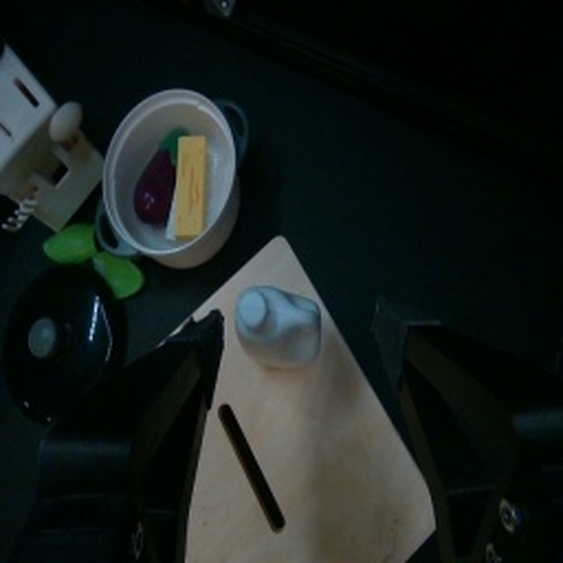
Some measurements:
What's the depth of the white bowl at column 177, row 179 in this frame? A rough figure will do. Spell it out. -> thirty-one centimetres
distance the tan board at column 306, row 473 and the white bowl at column 177, row 179
A rough figure will do. Spell it out. -> twenty-two centimetres
Quick one: how much further out is the spot at pixel column 111, row 330 than the little white bottle at column 282, row 324? A rough figure will do. Spell it out. -> eighteen centimetres
Measure the spot at pixel column 284, row 122 to the spot at pixel column 262, row 38, straight line. A rough figure will do. Spell it out. -> eight centimetres
Say the depth of the tan board at column 306, row 473. A rough figure will do. Spell it out. -> nineteen centimetres
